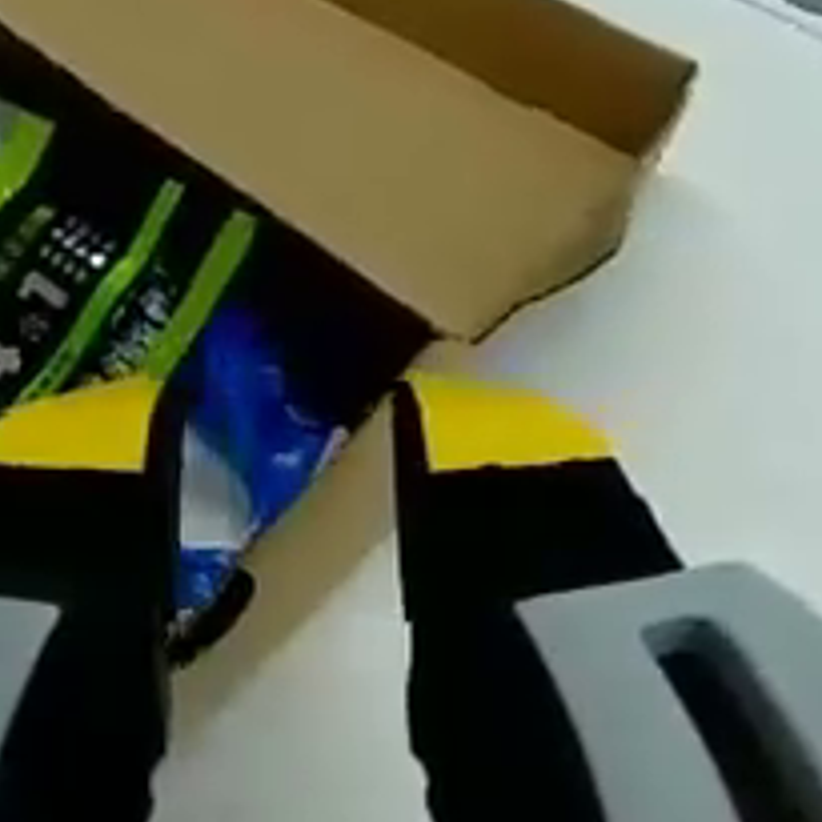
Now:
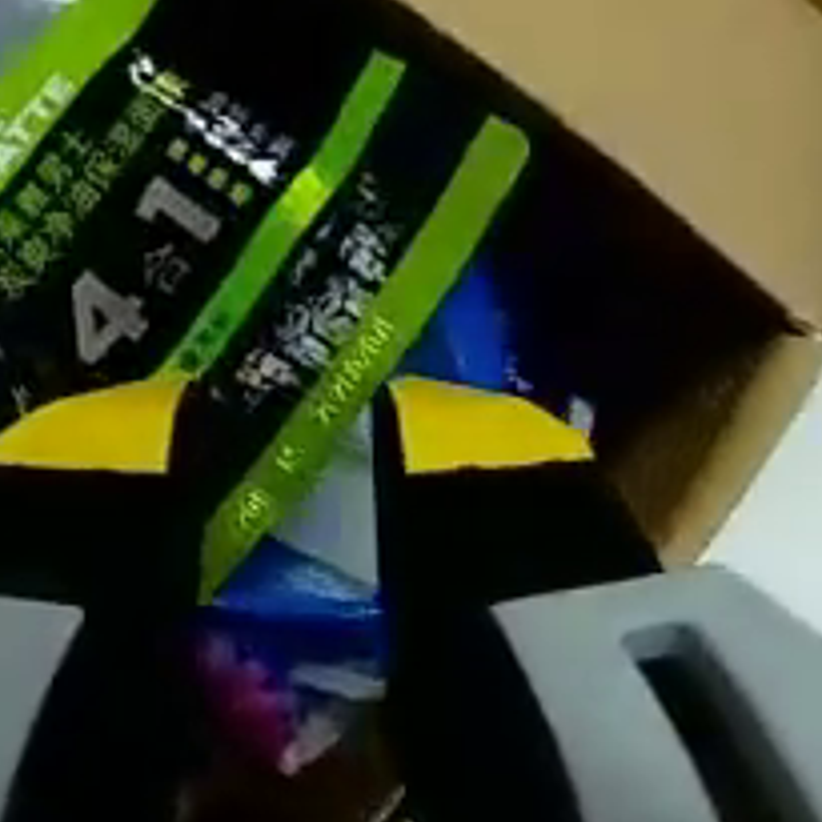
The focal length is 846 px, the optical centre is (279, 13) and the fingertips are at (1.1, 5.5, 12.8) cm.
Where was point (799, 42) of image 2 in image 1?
[542, 155]
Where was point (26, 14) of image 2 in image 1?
out of view
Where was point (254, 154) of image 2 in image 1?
[92, 250]
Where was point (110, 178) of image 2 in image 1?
[3, 273]
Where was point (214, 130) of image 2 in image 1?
[69, 237]
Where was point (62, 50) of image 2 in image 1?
out of view
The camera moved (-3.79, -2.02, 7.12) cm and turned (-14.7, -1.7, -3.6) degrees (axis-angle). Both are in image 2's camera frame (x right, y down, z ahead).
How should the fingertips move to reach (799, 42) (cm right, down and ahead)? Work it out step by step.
Same point in image 1: (542, 155)
Lens distortion: too large to triangulate
Estimated depth ≈ 18.2 cm
Right of the camera ≈ 13.0 cm
Down from the camera ≈ 0.7 cm
From the fingertips = (right, down, depth) − fingertips = (13.0, 0.7, 18.2) − (1.1, 5.5, 12.8) = (11.9, -4.8, 5.4) cm
Between the fingers? no
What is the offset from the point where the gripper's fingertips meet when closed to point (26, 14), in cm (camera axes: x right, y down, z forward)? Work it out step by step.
Same point in image 1: out of view, so can't triangulate
Estimated depth ≈ 17.1 cm
Right of the camera ≈ -5.3 cm
Down from the camera ≈ 0.0 cm
From the fingertips = (right, down, depth) − fingertips = (-5.3, 0.0, 17.1) − (1.1, 5.5, 12.8) = (-6.4, -5.5, 4.3) cm
Between the fingers? no
